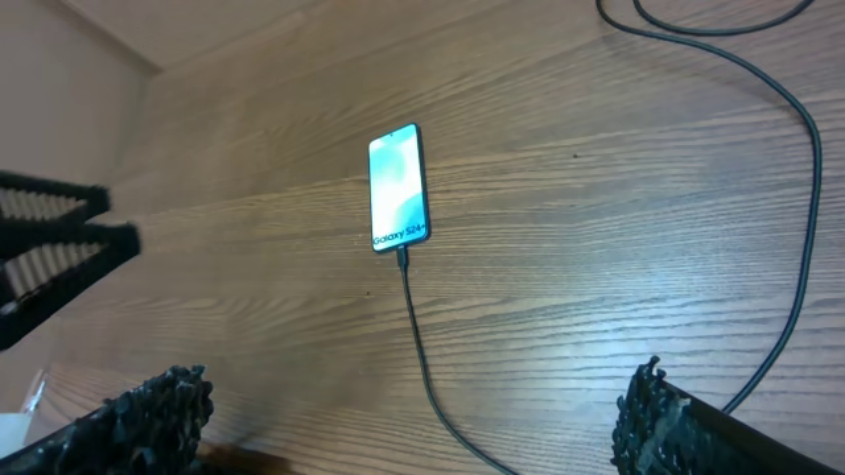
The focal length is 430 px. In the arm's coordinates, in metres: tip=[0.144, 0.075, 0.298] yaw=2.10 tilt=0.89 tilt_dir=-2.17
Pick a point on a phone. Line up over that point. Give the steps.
Phone: at (399, 185)
Where the gripper would land: (593, 394)
Gap right in the image ≈ -0.193 m
Gap up in the image ≈ 0.235 m
Image right, in the arm's axes = (cos(yaw), sin(yaw)) = (cos(2.10), sin(2.10)) = (-0.505, 0.863)
Image up, in the arm's axes = (-sin(yaw), cos(yaw)) = (-0.863, -0.505)
Move = gap right × image right + gap up × image up = -0.193 × (-0.505, 0.863) + 0.235 × (-0.863, -0.505) = (-0.105, -0.285) m
Target = tip + move = (0.144, 0.075) + (-0.105, -0.285) = (0.039, -0.210) m
Length of the move = √((-0.105)² + (-0.285)²) = 0.304 m
Lined up before the move (within 0.02 m)? 0.304 ≥ 0.02, so no
